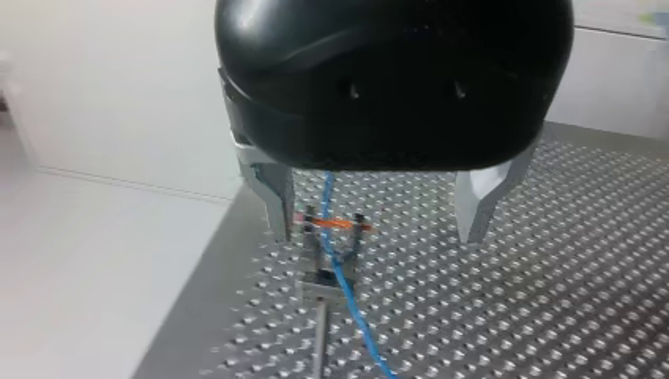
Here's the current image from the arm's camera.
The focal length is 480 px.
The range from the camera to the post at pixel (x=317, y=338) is 0.302 meters.
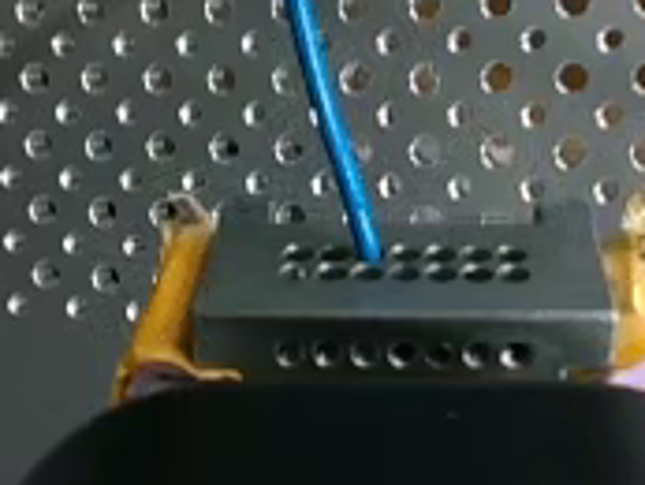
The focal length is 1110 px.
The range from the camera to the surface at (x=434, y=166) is 0.306 meters.
